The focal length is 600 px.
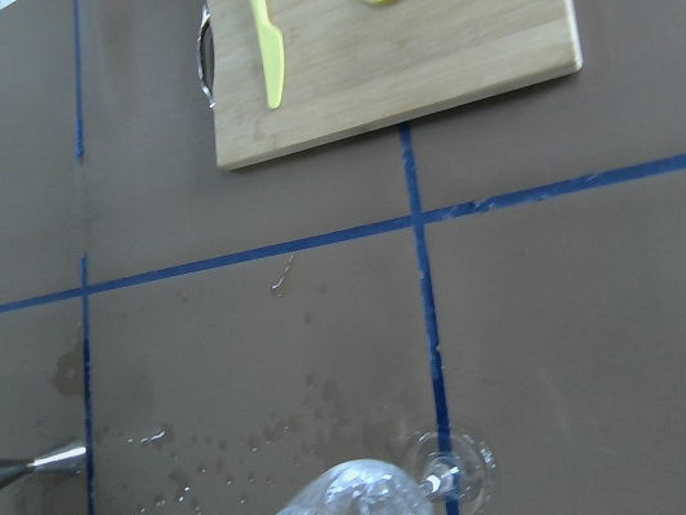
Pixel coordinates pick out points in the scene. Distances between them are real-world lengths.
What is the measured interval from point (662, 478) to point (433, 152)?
28.0 centimetres

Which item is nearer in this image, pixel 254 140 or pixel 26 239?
pixel 254 140

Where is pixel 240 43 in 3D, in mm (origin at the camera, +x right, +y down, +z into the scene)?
(-98, -205, 569)

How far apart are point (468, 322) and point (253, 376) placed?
210mm

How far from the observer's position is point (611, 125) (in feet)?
1.376

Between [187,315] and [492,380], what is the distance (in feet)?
1.007

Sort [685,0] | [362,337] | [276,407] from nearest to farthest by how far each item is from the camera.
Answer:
[685,0] < [362,337] < [276,407]

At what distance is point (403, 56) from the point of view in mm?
484

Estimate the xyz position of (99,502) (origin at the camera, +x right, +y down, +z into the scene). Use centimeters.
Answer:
(-25.4, 25.6, 63.8)

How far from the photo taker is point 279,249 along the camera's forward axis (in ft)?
1.808

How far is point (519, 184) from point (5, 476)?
54.1 centimetres

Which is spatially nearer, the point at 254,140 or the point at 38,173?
the point at 254,140

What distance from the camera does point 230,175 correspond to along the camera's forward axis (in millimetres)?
586

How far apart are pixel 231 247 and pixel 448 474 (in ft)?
0.924

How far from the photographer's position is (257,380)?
0.552 meters

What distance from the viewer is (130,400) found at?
0.628m

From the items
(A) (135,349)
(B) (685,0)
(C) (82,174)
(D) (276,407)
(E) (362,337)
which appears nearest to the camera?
(B) (685,0)

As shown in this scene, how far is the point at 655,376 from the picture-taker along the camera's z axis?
0.397 meters

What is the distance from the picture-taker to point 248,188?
22.59 inches

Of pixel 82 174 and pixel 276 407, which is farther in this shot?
pixel 82 174

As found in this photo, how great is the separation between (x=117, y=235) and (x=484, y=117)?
16.31 inches

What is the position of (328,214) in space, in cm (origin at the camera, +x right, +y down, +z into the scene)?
(-1.3, -3.8, 52.8)

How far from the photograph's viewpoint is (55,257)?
70.6 cm
